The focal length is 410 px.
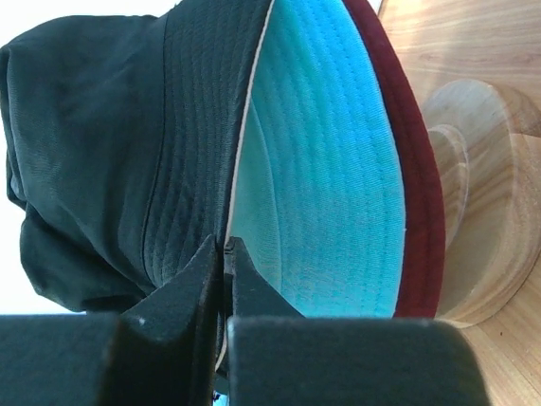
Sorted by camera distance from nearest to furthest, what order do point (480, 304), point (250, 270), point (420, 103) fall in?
point (250, 270), point (480, 304), point (420, 103)

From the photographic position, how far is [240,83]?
0.143 m

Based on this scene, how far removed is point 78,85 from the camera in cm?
17.3

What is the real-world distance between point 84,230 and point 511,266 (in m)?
0.196

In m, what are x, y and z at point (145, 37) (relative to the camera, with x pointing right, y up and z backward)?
(-0.057, 0.076, -0.180)

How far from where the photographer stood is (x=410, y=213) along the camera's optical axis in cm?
15.8

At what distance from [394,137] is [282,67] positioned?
0.050m

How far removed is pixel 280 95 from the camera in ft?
0.518

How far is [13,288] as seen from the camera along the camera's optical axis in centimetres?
95.8

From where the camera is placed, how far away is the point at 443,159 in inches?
9.62

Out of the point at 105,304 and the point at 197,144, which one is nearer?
the point at 197,144

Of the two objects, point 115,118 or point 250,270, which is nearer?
point 250,270

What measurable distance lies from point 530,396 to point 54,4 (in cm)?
91.9

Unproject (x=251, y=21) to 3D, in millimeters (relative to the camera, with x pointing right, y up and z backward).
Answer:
(-7, 67, -148)

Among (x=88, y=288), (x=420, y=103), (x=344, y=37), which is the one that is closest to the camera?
(x=344, y=37)

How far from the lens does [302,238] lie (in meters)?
0.162

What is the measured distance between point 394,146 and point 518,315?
119 millimetres

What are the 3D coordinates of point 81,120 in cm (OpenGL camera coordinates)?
(-7.9, 3.5, -16.5)

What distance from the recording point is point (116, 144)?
0.548 feet

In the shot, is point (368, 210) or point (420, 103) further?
point (420, 103)

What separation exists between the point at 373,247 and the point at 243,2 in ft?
0.346

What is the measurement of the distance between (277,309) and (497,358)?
18.2 centimetres

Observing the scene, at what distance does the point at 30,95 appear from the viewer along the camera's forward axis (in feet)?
0.547
